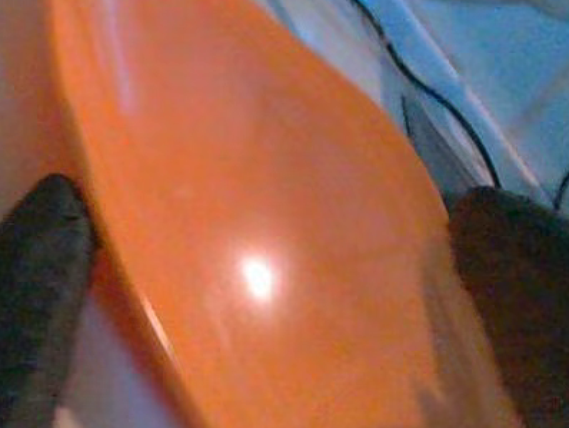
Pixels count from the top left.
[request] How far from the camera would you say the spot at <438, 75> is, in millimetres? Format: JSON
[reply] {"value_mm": 508}
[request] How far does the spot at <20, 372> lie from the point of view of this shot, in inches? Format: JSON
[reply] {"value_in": 2.5}
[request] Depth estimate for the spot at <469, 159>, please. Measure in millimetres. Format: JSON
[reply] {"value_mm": 502}
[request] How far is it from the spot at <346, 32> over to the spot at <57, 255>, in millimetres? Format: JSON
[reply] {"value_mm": 335}
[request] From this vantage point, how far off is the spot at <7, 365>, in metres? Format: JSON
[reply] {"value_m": 0.062}
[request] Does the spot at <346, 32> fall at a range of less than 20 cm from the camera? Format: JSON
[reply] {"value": false}
